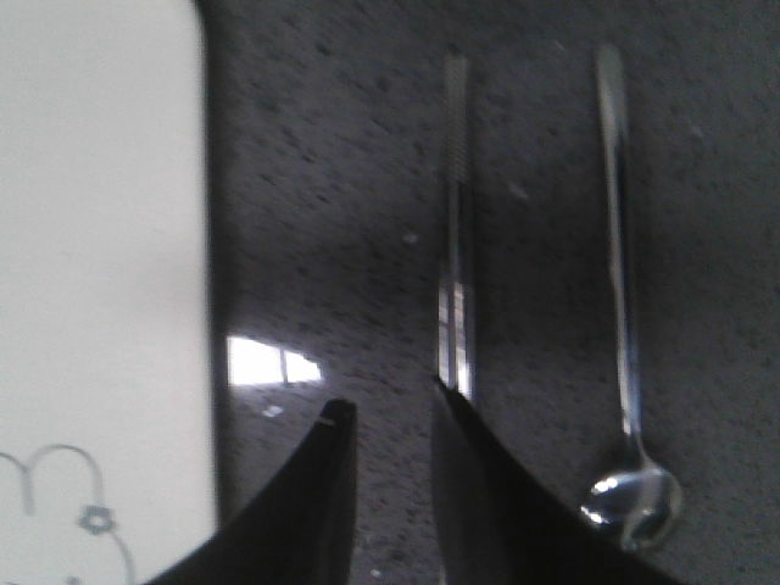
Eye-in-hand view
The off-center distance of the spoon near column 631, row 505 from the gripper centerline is 8.2 cm right.
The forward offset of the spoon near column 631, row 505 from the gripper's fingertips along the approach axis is 7.4 cm.
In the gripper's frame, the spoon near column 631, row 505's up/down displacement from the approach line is 7.8 cm down.
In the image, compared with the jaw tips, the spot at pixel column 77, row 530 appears lower.
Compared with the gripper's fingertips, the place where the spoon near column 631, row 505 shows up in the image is lower.
